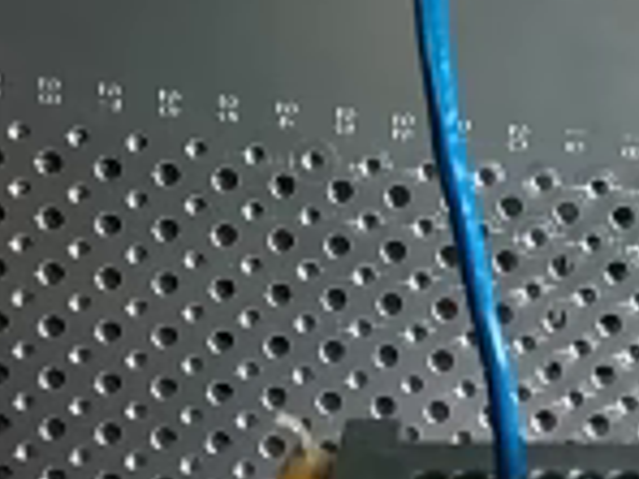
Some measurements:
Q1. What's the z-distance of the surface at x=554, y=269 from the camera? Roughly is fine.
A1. 459 mm

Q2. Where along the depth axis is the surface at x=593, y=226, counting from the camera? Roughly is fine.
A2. 450 mm

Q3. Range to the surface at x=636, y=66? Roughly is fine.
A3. 433 mm

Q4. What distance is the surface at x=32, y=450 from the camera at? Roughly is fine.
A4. 506 mm

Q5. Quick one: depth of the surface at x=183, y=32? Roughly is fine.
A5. 454 mm

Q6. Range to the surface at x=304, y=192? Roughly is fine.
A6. 462 mm

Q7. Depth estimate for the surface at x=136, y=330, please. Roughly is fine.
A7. 484 mm

